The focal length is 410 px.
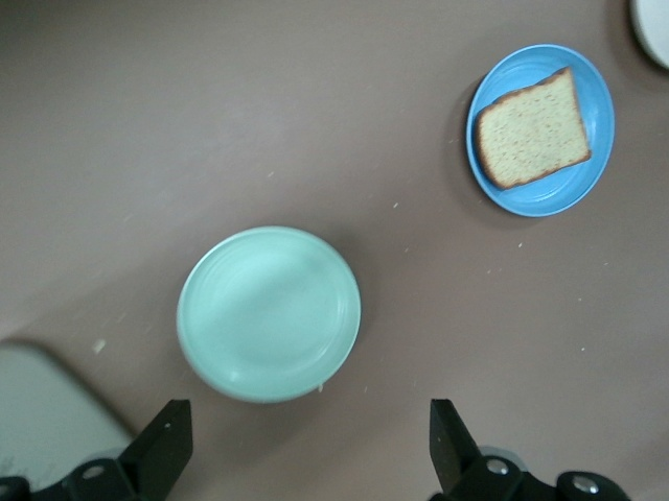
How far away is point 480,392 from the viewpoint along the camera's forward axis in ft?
1.801

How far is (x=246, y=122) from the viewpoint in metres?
0.434

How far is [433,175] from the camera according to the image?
0.487 metres

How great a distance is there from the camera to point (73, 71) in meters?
0.394

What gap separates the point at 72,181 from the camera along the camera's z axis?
409mm

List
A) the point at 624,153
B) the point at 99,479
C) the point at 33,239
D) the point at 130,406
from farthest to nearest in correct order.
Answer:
the point at 624,153 → the point at 130,406 → the point at 33,239 → the point at 99,479

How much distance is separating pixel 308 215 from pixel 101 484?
0.380m

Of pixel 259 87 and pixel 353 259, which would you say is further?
pixel 353 259

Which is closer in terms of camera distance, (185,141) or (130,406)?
(185,141)

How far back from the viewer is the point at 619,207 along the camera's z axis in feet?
1.793

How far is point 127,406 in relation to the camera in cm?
45.6

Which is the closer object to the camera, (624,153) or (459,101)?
(459,101)

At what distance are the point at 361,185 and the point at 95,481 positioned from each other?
0.405 meters

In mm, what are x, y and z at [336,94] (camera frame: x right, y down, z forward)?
(-2, -178, 448)

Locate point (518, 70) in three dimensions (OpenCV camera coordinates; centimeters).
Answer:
(21.7, -22.1, 48.1)

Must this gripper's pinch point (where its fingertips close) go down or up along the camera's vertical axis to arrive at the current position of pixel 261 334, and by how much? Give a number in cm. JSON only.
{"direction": "down", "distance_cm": 3.0}

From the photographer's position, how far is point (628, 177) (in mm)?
542

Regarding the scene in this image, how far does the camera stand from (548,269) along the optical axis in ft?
1.771

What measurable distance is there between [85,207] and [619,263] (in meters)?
0.673

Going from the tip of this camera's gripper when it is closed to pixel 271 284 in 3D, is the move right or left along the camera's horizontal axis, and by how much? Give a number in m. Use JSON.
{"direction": "left", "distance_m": 0.065}

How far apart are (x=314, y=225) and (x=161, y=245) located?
16.8cm

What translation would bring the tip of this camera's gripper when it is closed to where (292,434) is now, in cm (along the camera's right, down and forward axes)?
(-4.7, 16.3, 33.9)

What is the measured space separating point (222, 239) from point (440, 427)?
0.363m

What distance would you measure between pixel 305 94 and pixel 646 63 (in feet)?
1.463

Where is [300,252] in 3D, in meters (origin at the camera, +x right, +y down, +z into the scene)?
(-0.042, -0.003, 0.455)

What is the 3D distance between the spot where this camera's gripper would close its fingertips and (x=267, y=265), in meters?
0.303

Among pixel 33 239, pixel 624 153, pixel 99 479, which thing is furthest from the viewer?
pixel 624 153
